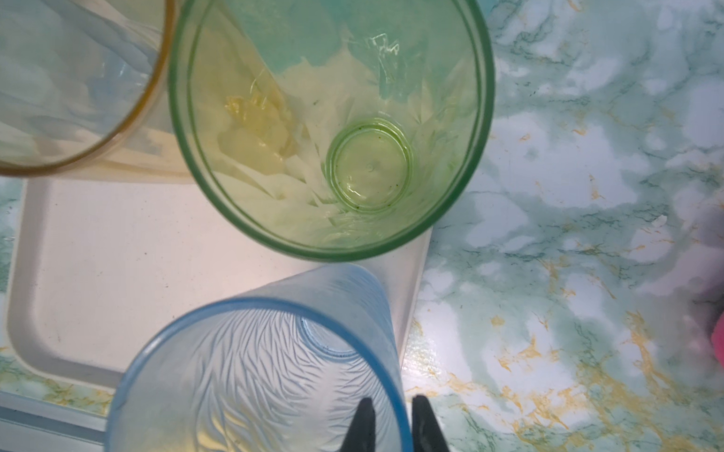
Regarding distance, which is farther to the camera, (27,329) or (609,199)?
(27,329)

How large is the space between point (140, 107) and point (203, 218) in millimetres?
156

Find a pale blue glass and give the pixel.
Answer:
(257, 399)

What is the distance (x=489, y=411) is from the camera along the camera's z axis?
8.61 inches

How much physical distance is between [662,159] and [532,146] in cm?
9.2

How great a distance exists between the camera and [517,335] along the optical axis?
21.6 centimetres

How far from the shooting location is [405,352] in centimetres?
22.2

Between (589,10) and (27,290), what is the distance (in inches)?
16.87

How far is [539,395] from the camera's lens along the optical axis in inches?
8.47

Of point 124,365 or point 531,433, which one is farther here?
point 124,365

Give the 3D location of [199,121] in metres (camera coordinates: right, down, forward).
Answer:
(-0.043, -0.026, 0.090)

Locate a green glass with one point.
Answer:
(330, 106)

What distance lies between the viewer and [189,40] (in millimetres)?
87

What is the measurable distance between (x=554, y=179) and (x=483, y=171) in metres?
0.049

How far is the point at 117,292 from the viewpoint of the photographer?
9.42 inches

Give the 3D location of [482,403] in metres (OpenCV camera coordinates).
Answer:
(0.088, 0.121, 0.219)

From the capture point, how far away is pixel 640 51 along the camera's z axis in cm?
20.3

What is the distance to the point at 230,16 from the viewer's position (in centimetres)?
9.2
